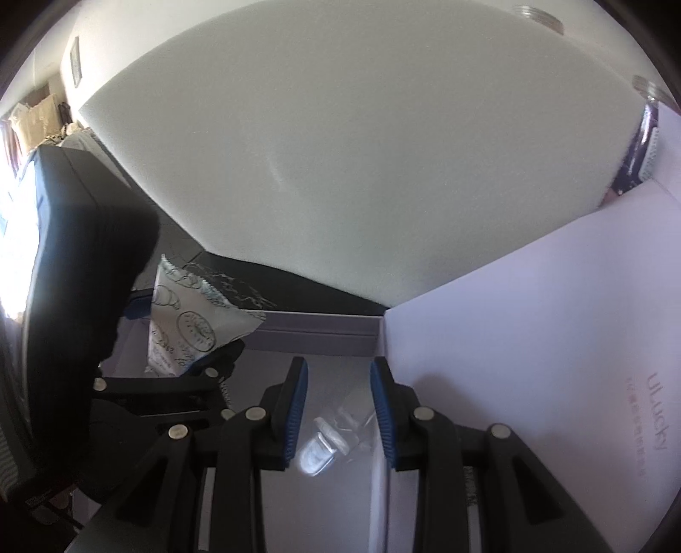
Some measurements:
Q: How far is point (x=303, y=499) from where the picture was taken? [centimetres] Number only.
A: 13.2
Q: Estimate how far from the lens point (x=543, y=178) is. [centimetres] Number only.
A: 10.4
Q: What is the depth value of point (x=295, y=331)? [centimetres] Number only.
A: 18.3
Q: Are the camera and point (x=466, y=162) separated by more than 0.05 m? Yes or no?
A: Yes
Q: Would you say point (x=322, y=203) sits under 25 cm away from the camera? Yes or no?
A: Yes
